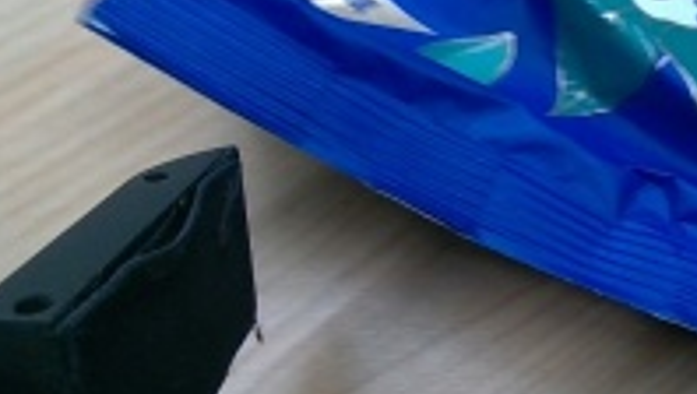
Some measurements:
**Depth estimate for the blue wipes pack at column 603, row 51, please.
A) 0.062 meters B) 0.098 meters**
B

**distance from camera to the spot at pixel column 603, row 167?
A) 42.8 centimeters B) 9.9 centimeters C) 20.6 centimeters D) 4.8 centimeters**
B

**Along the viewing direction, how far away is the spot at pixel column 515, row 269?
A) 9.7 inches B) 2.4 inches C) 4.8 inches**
C

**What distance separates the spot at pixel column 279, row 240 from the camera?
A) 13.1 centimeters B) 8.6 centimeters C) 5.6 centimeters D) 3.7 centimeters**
A

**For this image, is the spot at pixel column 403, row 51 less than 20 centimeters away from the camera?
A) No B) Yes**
B

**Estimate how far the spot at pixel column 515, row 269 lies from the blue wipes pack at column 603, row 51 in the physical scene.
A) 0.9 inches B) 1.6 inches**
B

